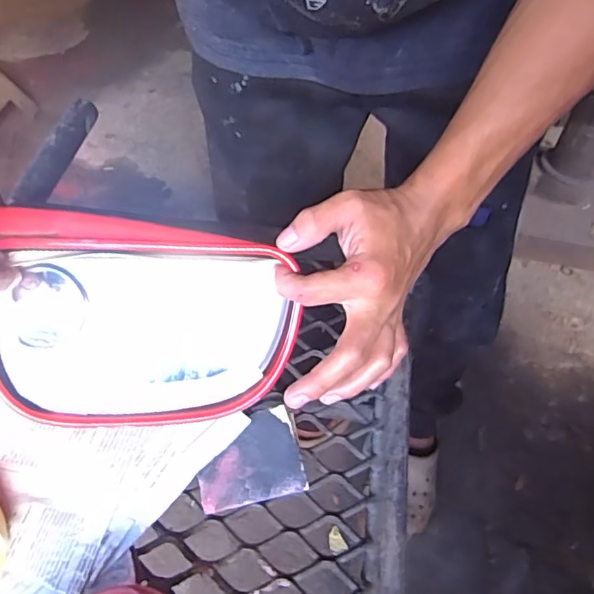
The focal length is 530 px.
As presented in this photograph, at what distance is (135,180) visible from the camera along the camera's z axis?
4.378 ft

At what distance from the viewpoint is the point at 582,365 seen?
3.394ft

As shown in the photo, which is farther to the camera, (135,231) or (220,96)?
(220,96)

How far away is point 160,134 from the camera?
57.19 inches

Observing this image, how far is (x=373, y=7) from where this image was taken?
1.092 ft

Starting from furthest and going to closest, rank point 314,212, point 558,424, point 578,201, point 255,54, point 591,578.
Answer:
point 578,201, point 558,424, point 591,578, point 255,54, point 314,212

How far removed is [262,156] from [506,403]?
715mm

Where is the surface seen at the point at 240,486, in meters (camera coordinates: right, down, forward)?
(-0.037, 0.124, 0.348)

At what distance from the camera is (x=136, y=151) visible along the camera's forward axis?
4.577 ft

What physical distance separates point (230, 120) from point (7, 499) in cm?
34.5

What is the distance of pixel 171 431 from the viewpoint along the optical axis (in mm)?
366

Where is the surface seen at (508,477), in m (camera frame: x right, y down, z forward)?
(0.353, 0.300, 0.883)

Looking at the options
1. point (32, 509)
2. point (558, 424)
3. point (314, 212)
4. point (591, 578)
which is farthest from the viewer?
point (558, 424)

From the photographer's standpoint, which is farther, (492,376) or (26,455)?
(492,376)

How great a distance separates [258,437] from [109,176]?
1.144 m

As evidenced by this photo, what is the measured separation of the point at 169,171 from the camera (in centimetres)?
135.1

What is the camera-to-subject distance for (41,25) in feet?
5.910

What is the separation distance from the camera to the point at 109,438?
367 millimetres

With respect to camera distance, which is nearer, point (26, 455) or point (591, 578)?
point (26, 455)

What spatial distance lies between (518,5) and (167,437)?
1.134 ft

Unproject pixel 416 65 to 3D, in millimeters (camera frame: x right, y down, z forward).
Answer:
(90, -174, 398)

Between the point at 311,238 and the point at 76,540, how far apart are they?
0.766 feet

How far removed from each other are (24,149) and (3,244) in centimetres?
125.0
